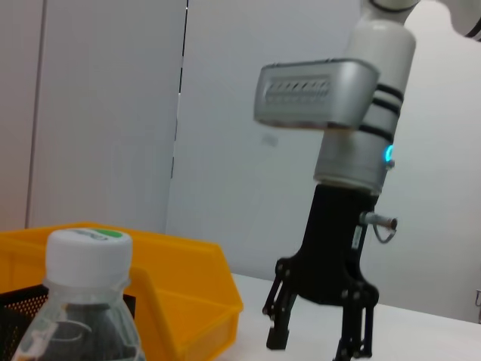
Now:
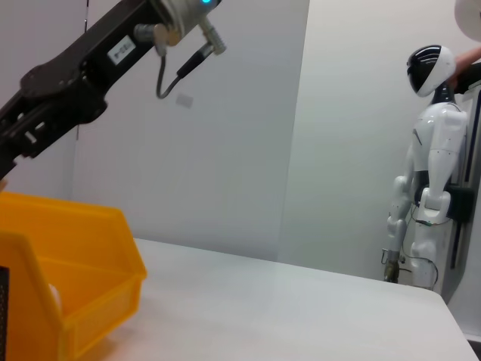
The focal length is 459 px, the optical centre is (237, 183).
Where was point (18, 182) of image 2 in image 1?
[123, 218]
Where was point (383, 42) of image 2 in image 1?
[471, 71]
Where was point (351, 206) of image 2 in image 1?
[440, 243]
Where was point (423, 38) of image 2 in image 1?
out of view
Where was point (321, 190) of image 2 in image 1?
[406, 225]
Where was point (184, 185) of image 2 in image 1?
[269, 220]
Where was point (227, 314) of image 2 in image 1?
[318, 351]
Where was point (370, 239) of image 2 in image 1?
[462, 278]
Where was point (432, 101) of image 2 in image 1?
out of view
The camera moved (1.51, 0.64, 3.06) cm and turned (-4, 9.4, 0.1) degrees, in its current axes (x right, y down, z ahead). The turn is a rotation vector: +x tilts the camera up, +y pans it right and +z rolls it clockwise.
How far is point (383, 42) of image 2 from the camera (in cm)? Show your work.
Match in image 1: (471, 71)
Lens distortion: small
With the camera's turn undone = (471, 71) rotated by (4, -9.4, -0.1) degrees = (386, 45)
Disparity in x = 386 − 383 = 3 px, too small to triangulate
Depth by eye ≈ 246.0 cm
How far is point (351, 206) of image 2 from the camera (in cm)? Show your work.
Match in image 1: (440, 243)
Lens distortion: small
With the camera's turn undone = (440, 243) rotated by (4, -9.4, -0.1) degrees = (354, 208)
Disparity in x = 354 − 351 = 3 px, too small to triangulate
Depth by eye ≈ 256.2 cm
